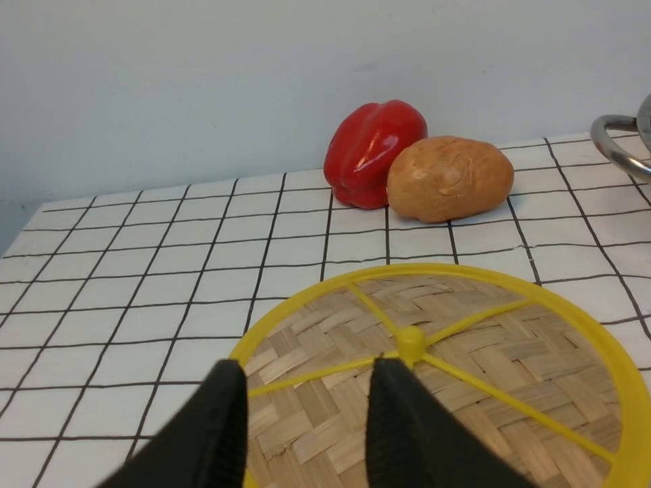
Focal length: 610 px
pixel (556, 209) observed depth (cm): 46
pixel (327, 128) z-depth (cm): 56
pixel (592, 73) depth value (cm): 54
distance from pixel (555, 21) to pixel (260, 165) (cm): 28
